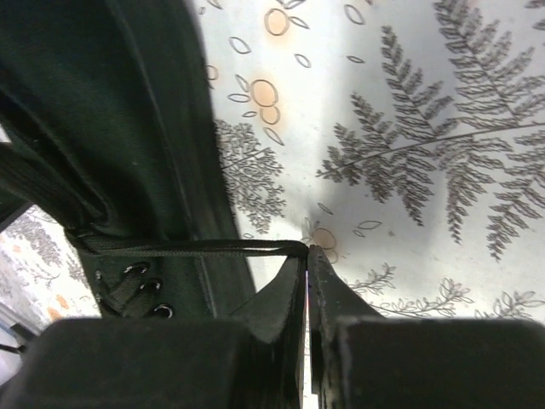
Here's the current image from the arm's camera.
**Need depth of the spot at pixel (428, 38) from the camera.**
3.7 in

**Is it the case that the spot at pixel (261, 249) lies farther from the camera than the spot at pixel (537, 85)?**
Yes

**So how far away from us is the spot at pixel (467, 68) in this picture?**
3.6 in

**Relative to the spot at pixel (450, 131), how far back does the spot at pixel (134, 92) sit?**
0.9 in

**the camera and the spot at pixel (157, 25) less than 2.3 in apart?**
No

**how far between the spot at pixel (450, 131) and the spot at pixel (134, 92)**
3.9 in

